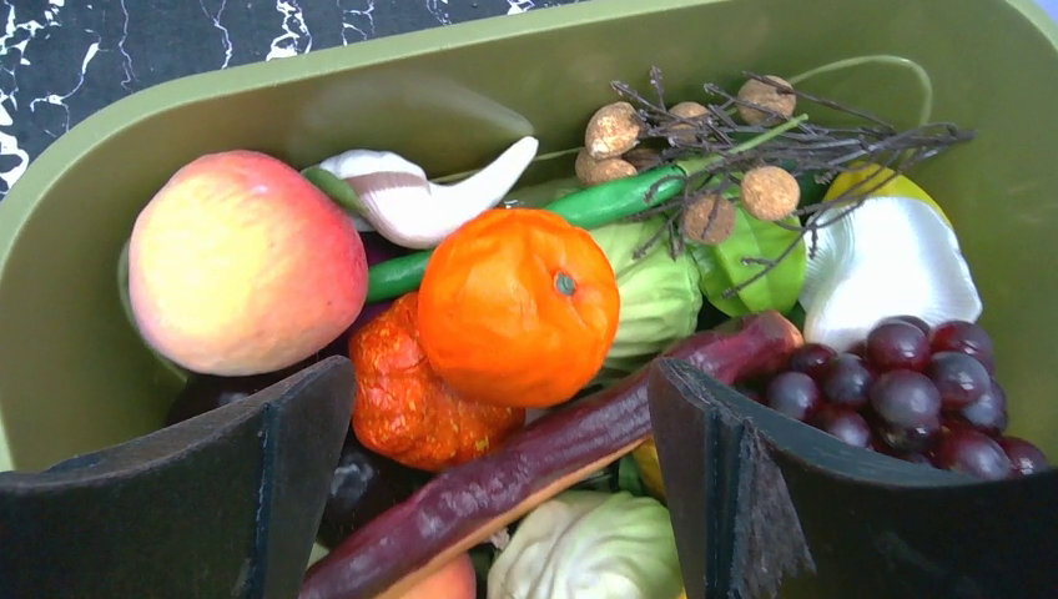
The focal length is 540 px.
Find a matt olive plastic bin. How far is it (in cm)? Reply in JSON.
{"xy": [434, 94], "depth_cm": 18.5}
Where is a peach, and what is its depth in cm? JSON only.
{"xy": [247, 262], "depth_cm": 15.3}
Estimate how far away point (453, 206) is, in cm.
22.1
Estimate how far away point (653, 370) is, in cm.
14.4
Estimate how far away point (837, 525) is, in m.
0.06
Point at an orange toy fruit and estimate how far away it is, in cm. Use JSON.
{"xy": [519, 300], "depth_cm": 16.6}
